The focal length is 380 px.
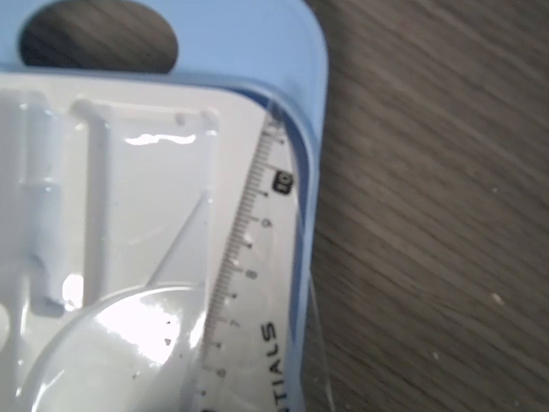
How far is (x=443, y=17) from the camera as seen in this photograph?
3.59 inches

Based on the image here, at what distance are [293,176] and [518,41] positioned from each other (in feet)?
0.200

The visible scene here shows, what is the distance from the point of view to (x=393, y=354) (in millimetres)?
94

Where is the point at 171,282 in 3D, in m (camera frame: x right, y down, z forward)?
(-0.023, 0.016, 0.082)

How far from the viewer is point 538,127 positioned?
3.52 inches

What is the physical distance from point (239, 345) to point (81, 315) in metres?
0.037

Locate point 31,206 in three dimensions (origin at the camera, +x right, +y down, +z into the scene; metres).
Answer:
(-0.056, 0.000, 0.085)

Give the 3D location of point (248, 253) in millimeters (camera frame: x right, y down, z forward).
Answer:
(-6, 10, 79)

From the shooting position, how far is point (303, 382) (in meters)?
0.095

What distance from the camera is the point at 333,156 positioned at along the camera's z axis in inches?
3.73

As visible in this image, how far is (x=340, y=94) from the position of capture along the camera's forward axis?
94 millimetres

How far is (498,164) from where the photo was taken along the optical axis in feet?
0.297

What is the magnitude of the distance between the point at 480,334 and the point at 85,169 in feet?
0.326

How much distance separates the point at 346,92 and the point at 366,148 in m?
0.013

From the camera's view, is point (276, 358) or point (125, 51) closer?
point (276, 358)

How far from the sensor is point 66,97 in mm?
81

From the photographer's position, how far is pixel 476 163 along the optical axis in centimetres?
9.1

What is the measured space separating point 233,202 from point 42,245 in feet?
0.152

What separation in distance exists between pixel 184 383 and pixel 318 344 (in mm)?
35
